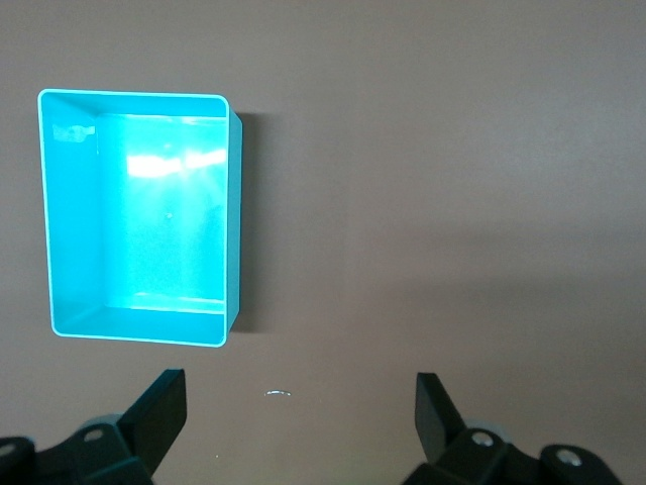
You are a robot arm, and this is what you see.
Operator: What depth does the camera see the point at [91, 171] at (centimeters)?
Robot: 58.0 centimeters
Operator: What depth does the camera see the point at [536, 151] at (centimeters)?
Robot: 56.0 centimeters
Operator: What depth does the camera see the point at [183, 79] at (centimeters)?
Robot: 56.6 centimeters
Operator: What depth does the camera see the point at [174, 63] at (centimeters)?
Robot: 56.3 centimeters
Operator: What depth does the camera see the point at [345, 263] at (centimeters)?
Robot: 59.7 centimeters
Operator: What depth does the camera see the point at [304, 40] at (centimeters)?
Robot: 55.0 centimeters
